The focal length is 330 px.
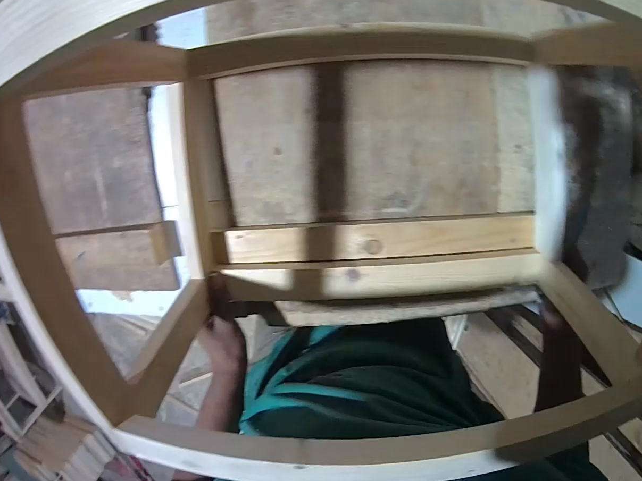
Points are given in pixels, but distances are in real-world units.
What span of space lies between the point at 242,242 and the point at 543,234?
353mm

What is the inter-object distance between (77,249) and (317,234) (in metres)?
0.340

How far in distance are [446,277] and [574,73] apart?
1.036 ft

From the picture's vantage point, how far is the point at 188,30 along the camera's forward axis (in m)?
0.308

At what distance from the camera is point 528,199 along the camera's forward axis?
0.348 m

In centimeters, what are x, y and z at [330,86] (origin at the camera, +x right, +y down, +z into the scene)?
(1.0, -16.4, 32.7)

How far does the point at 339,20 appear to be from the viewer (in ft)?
1.008

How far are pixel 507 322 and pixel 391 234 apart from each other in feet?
2.785

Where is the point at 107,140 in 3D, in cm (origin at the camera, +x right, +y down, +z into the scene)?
(-27.8, -12.6, 35.0)

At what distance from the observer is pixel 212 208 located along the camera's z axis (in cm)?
37.3

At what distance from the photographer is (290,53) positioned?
0.310 metres

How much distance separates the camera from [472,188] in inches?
13.97

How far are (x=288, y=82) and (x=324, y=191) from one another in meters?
0.129

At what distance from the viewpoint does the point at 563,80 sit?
11.50 inches

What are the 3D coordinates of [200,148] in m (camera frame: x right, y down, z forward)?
(-0.138, -0.104, 0.351)

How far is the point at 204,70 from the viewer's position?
0.318 m

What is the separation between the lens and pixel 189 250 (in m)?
0.344

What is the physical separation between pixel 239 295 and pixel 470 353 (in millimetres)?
1100
